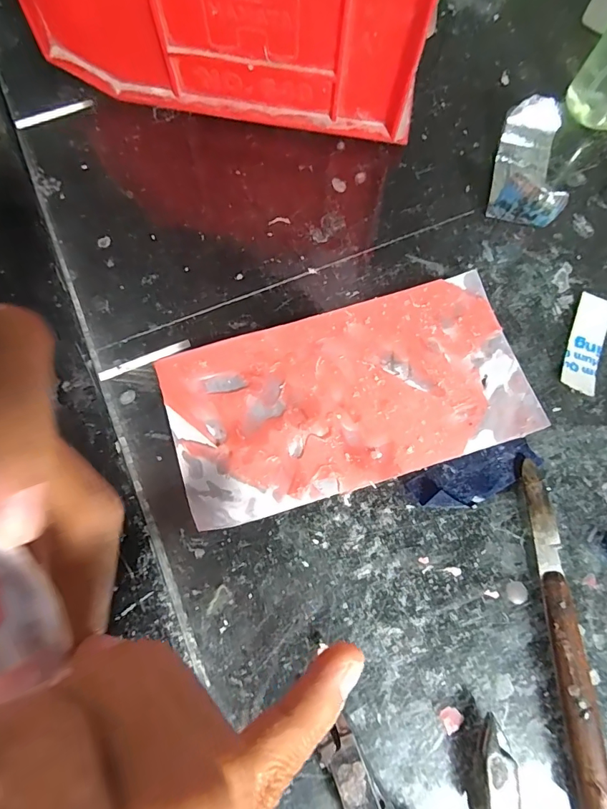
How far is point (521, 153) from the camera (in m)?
0.193
